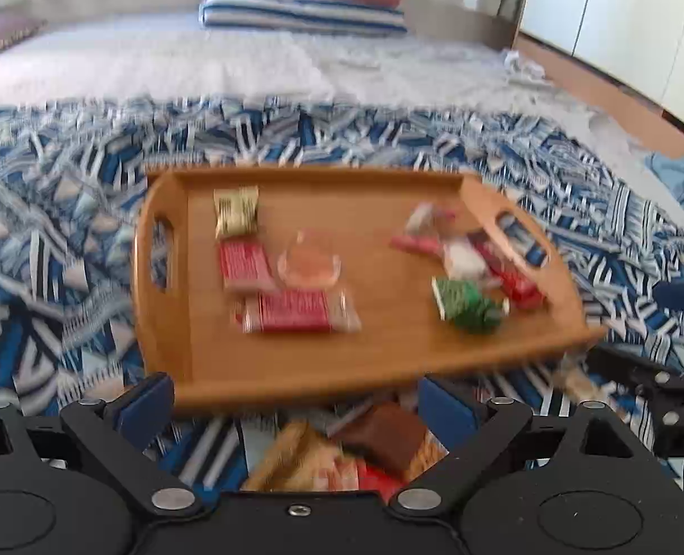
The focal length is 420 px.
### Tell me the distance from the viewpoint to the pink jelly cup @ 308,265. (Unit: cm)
approximately 33.2 centimetres

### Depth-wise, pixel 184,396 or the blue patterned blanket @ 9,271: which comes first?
pixel 184,396

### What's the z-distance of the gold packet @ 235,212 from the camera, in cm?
approximately 35.0 centimetres

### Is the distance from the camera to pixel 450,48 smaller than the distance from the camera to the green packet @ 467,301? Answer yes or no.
no

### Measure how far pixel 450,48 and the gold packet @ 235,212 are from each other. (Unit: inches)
approximately 50.1 inches

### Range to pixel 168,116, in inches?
approximately 19.9 inches

